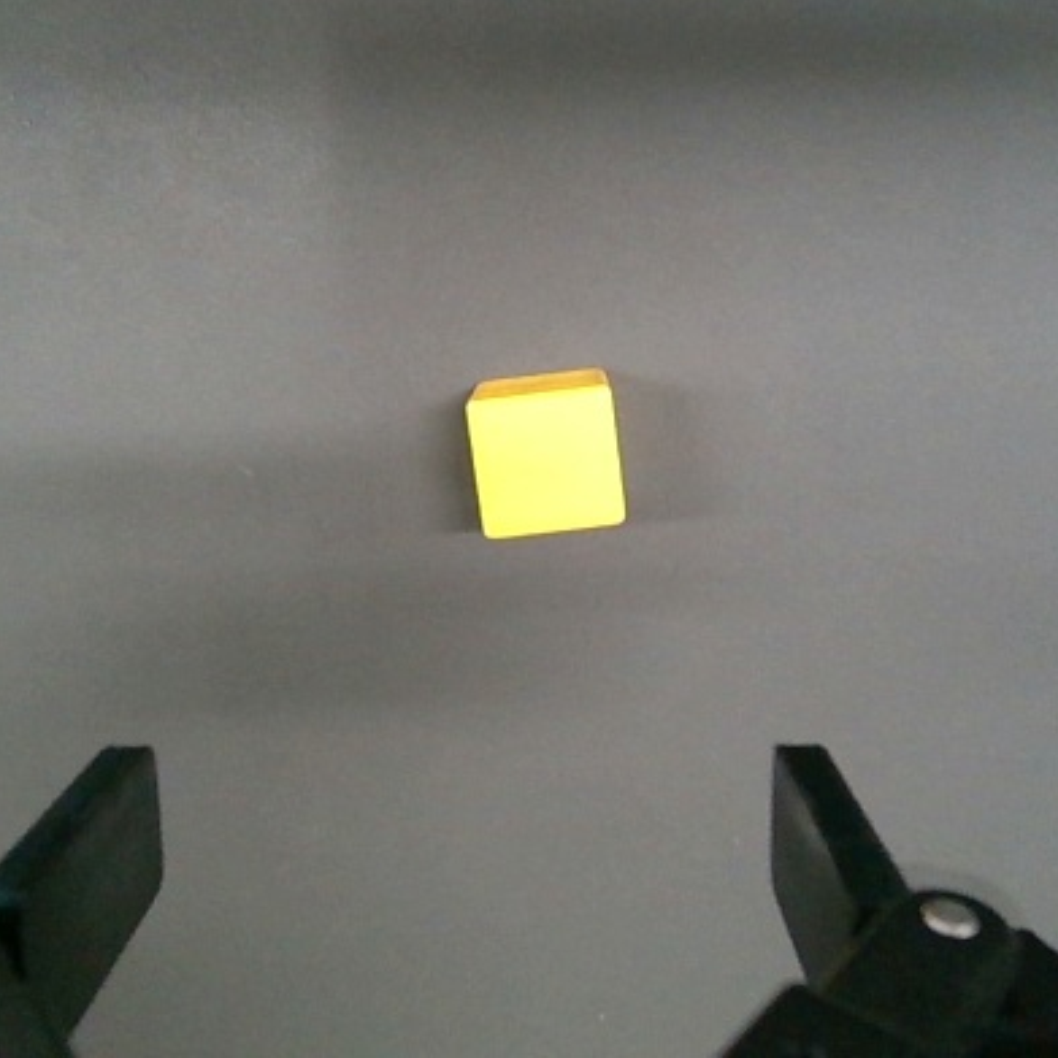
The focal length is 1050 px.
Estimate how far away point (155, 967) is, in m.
0.45
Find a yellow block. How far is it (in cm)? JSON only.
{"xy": [545, 447], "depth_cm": 35.8}
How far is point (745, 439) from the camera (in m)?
0.41
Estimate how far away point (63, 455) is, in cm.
41.7
